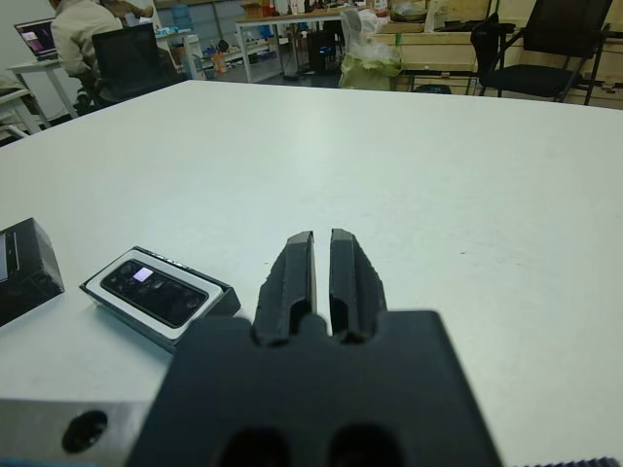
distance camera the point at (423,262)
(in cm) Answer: 22.0 centimetres.
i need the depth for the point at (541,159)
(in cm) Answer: 32.7 centimetres.
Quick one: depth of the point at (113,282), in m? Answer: 0.203 metres.
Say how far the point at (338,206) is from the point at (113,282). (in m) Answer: 0.195 metres.
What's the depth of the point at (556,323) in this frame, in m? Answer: 0.173 metres.
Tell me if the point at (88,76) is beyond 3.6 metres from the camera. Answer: No.
